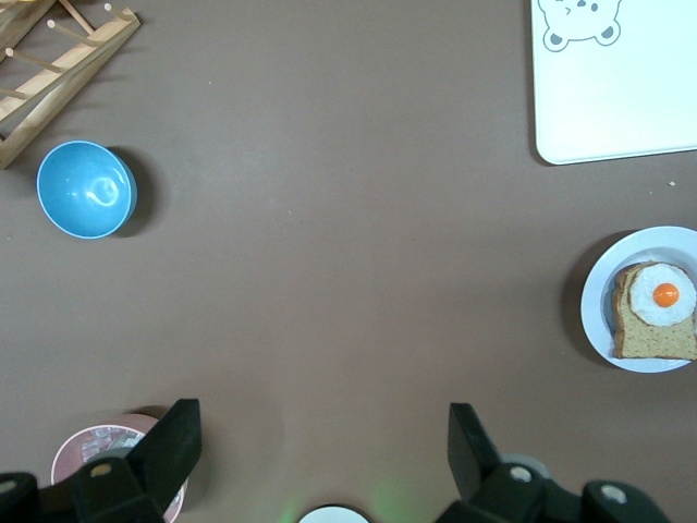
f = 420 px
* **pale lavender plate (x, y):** (597, 311)
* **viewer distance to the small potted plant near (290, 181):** Not in the image.
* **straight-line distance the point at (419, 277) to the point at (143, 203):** 435mm.
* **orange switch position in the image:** No orange switch in view.
